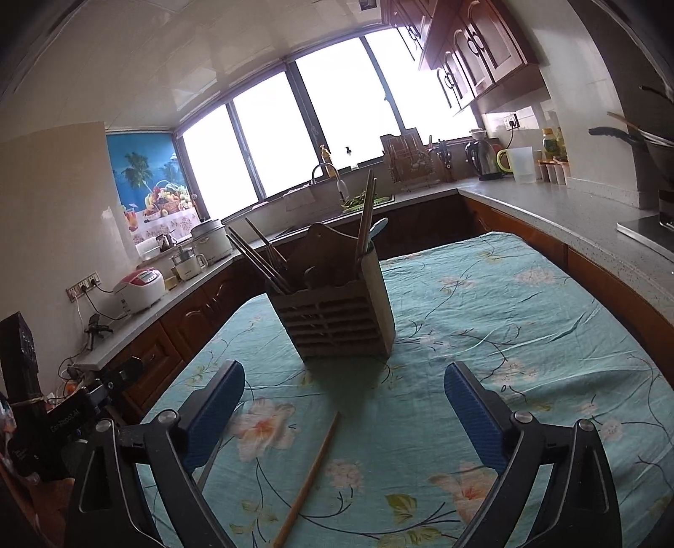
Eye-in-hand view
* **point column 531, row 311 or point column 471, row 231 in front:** point column 531, row 311
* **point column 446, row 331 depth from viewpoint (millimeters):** 315
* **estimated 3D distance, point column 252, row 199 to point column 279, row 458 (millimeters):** 2512
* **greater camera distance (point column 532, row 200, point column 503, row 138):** point column 503, row 138
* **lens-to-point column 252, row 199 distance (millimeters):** 2346
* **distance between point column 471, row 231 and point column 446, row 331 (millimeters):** 976
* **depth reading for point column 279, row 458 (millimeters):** 220
